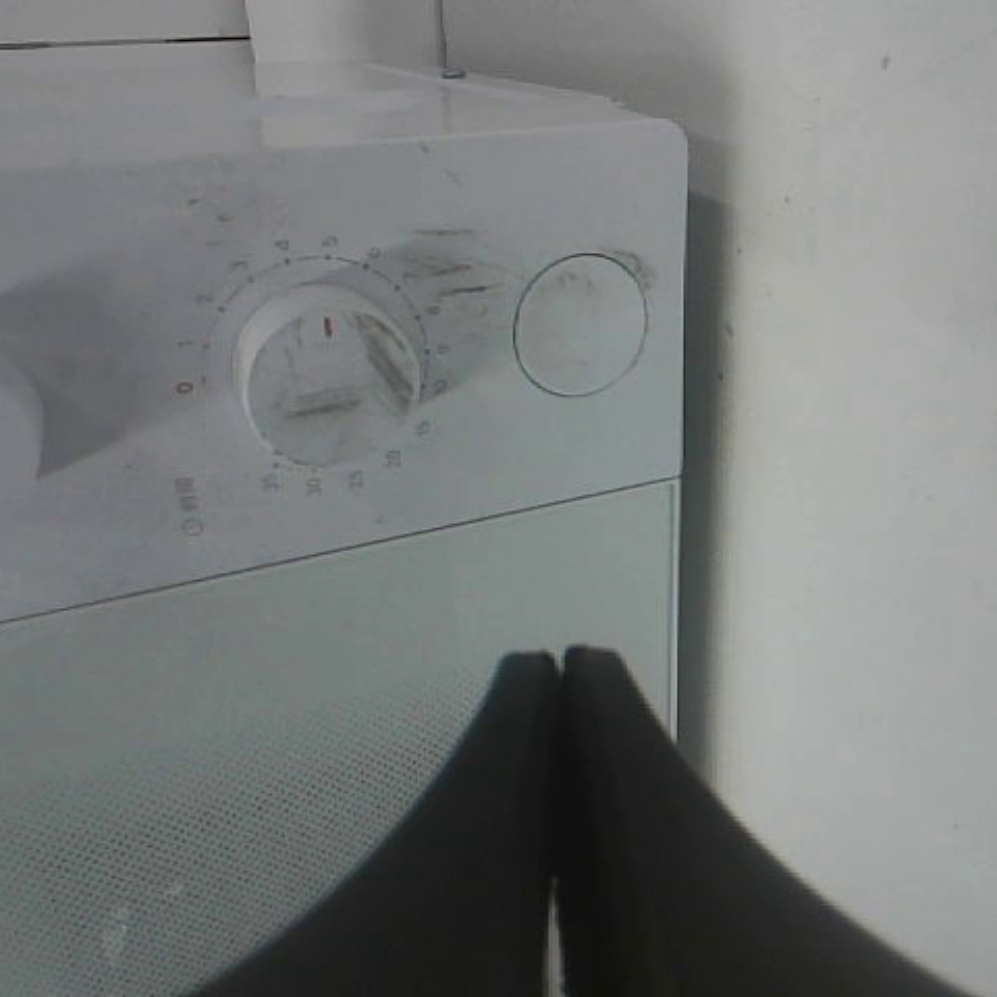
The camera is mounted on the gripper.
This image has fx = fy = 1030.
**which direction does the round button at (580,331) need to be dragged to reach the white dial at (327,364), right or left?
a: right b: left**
b: left

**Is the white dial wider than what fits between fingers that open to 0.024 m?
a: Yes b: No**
a: Yes

